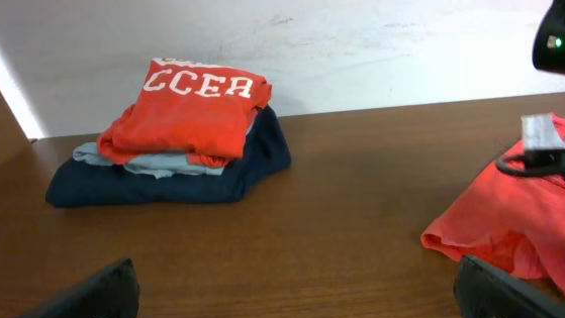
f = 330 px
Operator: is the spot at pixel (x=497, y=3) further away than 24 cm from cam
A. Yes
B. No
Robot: A.
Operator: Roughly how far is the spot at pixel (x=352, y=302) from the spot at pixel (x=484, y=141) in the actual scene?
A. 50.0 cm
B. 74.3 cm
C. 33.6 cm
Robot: C.
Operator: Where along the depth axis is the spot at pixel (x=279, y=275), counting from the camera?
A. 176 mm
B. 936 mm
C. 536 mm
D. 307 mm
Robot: D.
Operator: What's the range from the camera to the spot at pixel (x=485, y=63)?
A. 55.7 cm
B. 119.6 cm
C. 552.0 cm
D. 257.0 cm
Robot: A.
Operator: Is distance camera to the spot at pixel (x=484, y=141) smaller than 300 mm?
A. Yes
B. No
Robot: B.
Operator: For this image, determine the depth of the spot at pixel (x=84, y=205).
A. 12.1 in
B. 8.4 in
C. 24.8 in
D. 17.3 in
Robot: D.
